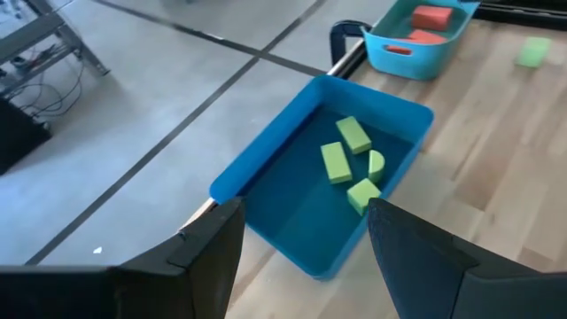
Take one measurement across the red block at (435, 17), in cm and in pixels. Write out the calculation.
Actual size ≈ 6.6 cm
Opposite edges: (412, 16), (449, 19)
Apparent size = √((449 - 412)² + (19 - 16)²) = 37 px
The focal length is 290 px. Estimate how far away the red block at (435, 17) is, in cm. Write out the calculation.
Distance from the camera = focal length · actual size / apparent size = 290 · 6.6 / 37 = 51.7 cm
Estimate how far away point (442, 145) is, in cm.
40.2
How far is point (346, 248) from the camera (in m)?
0.297
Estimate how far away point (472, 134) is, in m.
0.400
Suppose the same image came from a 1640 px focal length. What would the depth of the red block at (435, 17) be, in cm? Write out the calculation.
Distance from the camera = focal length · actual size / apparent size = 1640 · 6.6 / 37 = 292.5 cm
